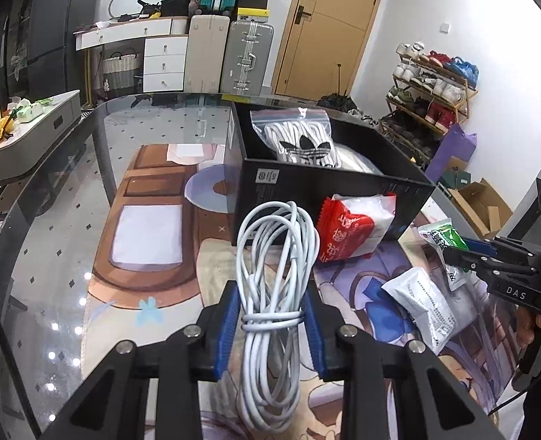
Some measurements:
The camera depth at the mat seen at x=153, y=278 is 5 in.
Out of point x=297, y=370 and point x=346, y=77, closest to the camera is point x=297, y=370.
Along the depth axis, point x=287, y=402 lies beyond point x=147, y=365 by 1 in.
